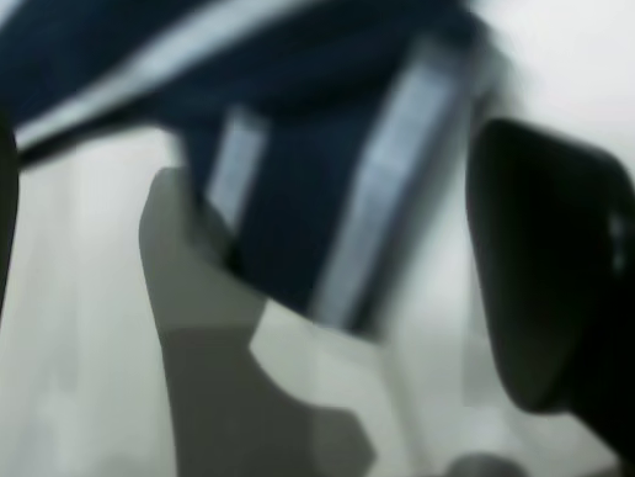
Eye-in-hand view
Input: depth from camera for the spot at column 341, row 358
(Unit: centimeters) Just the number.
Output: 13.1
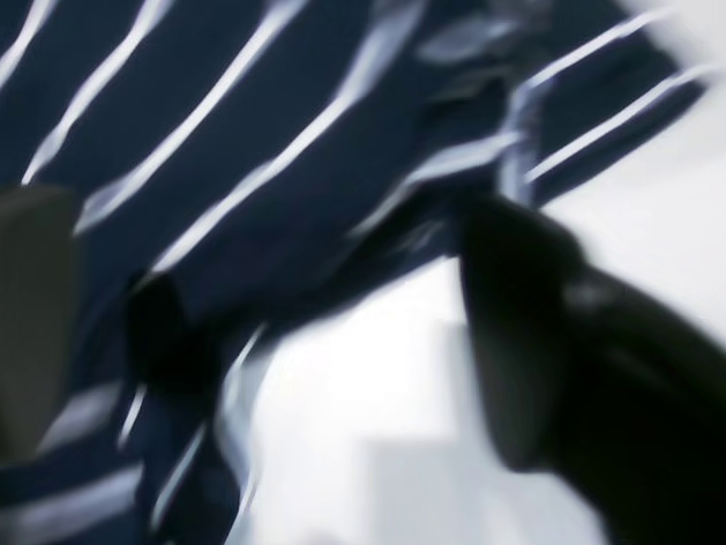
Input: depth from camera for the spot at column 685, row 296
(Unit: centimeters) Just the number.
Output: 22.2
